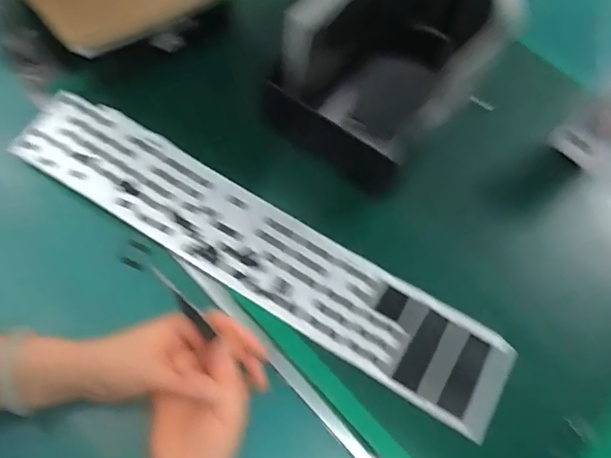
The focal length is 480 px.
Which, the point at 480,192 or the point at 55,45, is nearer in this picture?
the point at 55,45

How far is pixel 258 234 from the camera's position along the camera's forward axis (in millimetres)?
442

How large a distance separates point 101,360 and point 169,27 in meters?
0.322

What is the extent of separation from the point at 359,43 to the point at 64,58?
316 mm

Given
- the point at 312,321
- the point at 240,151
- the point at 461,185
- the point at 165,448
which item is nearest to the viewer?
the point at 165,448

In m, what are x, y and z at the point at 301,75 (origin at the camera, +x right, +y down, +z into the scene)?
(-0.005, -0.157, 0.508)

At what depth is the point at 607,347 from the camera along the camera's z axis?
0.610 meters

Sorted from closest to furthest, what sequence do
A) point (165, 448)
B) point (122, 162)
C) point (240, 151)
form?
point (165, 448)
point (122, 162)
point (240, 151)

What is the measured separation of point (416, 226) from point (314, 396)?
295 mm

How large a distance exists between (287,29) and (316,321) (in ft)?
0.864

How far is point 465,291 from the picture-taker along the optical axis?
0.663 metres

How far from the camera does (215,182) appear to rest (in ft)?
1.526

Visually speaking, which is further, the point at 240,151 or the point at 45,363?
the point at 240,151

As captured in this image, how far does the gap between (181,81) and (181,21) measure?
0.095 m

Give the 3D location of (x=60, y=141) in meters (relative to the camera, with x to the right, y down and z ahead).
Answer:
(-0.241, -0.087, 0.465)

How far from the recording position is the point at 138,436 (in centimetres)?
39.5

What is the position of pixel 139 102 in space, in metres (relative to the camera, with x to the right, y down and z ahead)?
(-0.198, -0.150, 0.575)

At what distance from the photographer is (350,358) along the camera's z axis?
40.6 centimetres

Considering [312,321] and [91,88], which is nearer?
[312,321]

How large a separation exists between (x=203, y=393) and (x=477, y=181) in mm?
422

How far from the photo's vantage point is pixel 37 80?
1.707ft

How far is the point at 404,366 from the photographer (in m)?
0.411

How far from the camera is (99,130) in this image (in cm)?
47.8
